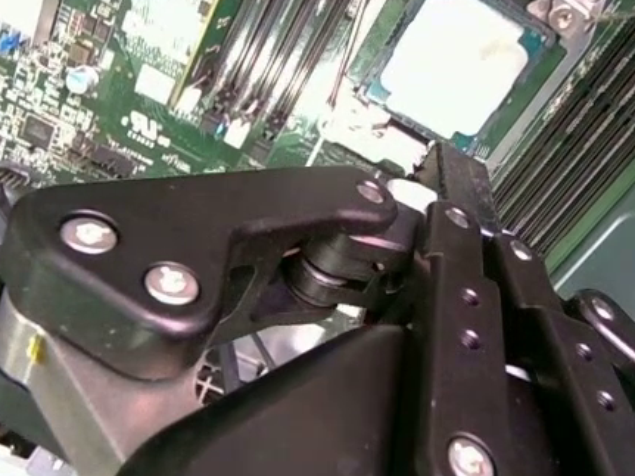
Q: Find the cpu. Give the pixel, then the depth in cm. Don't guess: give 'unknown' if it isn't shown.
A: <464, 62>, 21 cm
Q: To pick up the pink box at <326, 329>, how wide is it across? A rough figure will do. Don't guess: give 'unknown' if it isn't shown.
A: unknown
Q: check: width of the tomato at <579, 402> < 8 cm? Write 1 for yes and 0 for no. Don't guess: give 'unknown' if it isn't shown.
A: unknown
